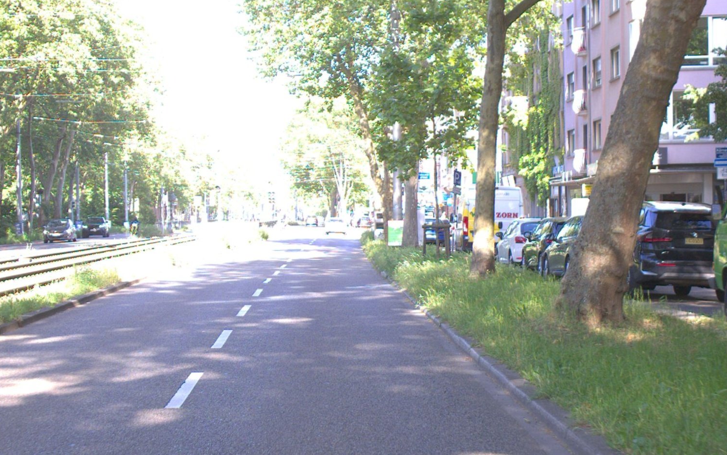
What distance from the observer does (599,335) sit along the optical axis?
1768 cm

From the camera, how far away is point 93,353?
17.9 meters

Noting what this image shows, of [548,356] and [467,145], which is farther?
[467,145]

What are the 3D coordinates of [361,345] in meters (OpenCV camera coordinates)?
(-0.03, 1.36, 19.19)

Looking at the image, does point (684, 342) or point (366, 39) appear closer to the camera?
point (684, 342)

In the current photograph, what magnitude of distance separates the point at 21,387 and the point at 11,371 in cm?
150

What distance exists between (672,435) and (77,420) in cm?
448

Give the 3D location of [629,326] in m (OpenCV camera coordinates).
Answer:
(2.99, 1.10, 18.69)

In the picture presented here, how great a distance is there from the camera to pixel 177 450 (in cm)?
1071

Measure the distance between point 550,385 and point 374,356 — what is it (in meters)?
4.29

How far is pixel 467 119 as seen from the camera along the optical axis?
1691 inches

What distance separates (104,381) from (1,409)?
2.33 metres

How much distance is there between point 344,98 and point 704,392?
207 ft

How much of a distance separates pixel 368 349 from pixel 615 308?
2.87 meters

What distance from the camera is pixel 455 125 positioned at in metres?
42.9

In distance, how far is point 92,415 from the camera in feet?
41.2

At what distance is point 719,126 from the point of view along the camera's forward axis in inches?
2214

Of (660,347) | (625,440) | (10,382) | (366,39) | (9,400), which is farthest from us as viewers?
(366,39)

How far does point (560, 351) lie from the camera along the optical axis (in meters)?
15.2

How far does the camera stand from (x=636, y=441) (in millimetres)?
10065

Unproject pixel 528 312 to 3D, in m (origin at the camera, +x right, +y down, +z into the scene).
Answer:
(2.06, 1.05, 20.68)

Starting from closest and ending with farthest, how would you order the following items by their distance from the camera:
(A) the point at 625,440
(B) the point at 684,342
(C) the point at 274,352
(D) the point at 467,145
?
(A) the point at 625,440 < (B) the point at 684,342 < (C) the point at 274,352 < (D) the point at 467,145

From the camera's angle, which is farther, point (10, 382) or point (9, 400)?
point (10, 382)
